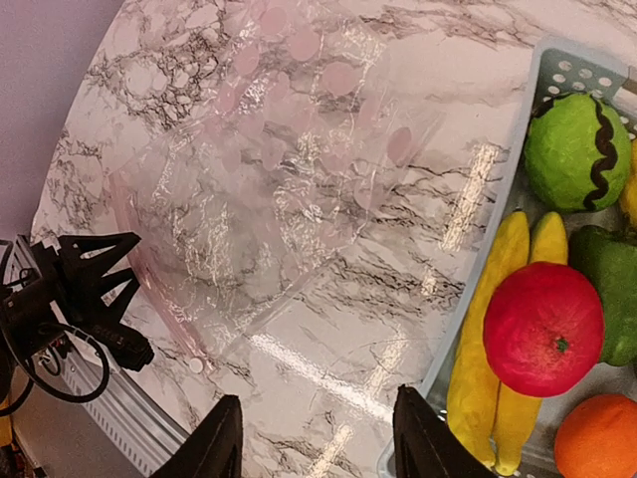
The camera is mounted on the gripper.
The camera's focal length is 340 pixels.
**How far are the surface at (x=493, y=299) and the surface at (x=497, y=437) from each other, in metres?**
It's about 0.089 m.

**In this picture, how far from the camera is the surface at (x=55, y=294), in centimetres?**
The camera is 22.7 cm from the surface at (x=55, y=294).

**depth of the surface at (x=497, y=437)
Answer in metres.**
The camera is 0.164 m from the surface at (x=497, y=437).

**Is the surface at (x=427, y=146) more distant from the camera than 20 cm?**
yes

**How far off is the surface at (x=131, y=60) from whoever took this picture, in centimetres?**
42.5 cm, roughly.

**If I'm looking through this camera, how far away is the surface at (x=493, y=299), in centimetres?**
Around 17.5 cm.

